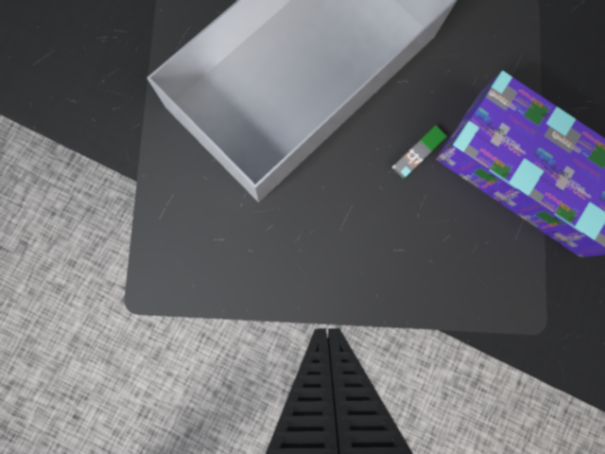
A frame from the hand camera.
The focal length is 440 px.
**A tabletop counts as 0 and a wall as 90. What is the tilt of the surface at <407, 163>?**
0°.

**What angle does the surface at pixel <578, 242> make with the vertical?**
0°.

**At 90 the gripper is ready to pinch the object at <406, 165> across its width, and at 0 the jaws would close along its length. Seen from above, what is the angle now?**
44°.

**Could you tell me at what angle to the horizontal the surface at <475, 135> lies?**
0°.

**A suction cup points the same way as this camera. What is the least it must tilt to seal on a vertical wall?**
82°.

